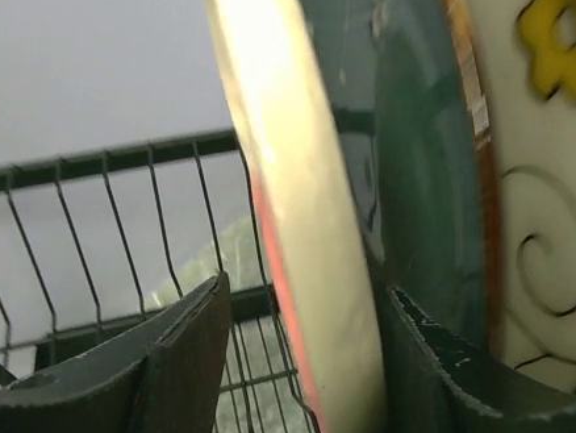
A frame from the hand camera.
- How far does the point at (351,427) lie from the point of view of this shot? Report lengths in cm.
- 10.4 centimetres
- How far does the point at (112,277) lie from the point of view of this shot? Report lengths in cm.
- 47.9 centimetres
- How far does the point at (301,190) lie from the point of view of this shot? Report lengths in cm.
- 9.3 centimetres
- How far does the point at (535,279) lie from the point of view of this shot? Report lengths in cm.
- 12.9 centimetres
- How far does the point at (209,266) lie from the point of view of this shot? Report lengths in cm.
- 53.1 centimetres
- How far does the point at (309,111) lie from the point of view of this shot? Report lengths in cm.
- 9.3 centimetres
